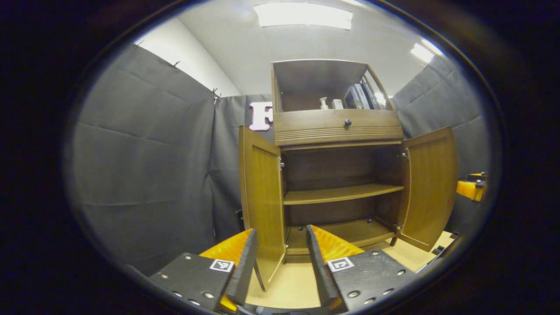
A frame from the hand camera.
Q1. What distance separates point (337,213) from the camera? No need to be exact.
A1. about 81 cm

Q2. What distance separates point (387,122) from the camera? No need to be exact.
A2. about 48 cm

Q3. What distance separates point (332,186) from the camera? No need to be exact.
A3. about 80 cm

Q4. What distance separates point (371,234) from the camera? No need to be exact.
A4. about 52 cm

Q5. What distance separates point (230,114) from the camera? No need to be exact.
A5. about 127 cm

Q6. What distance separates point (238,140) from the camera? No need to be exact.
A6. about 119 cm

